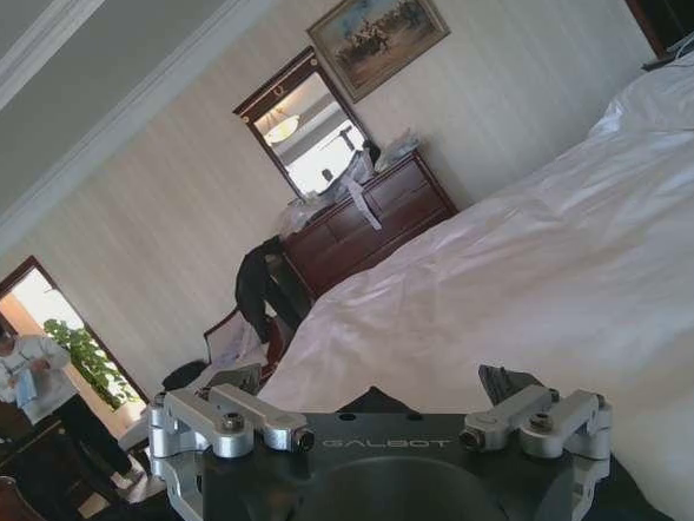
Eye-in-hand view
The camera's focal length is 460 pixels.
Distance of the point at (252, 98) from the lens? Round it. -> 136 inches
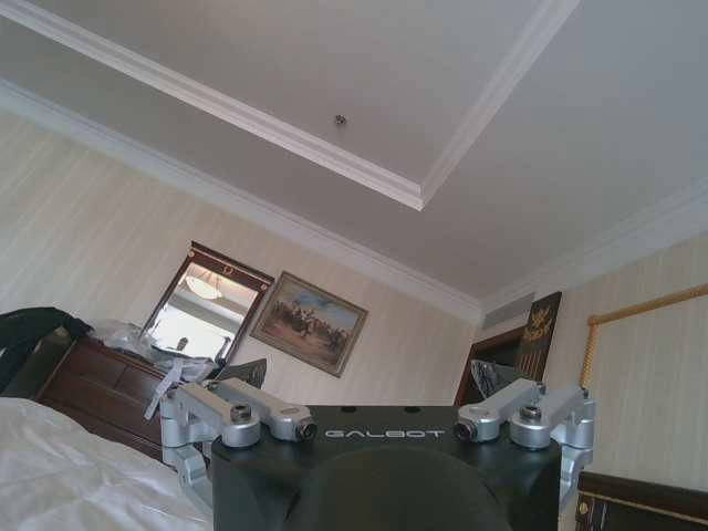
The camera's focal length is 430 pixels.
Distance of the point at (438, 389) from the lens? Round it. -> 145 inches
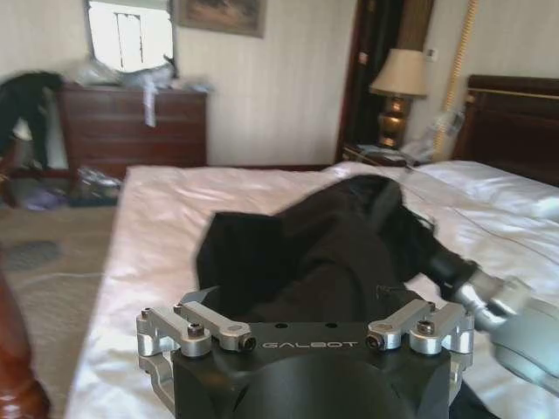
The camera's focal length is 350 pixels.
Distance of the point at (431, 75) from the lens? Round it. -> 104 inches
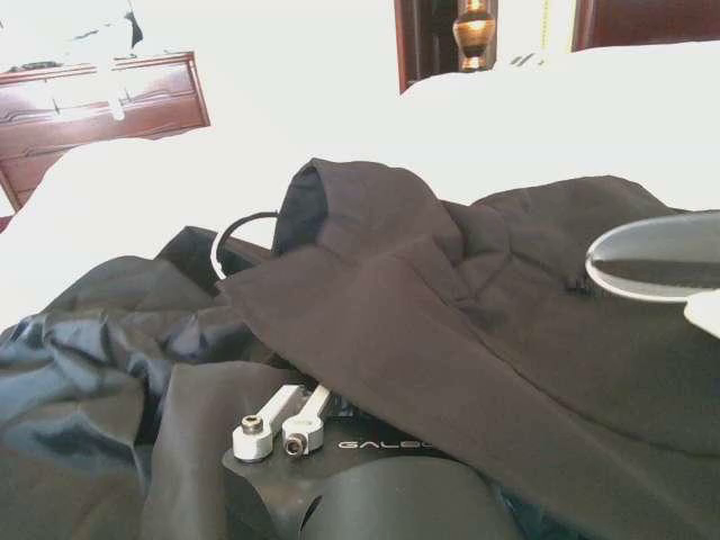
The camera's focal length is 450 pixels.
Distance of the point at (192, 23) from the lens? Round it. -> 115 inches
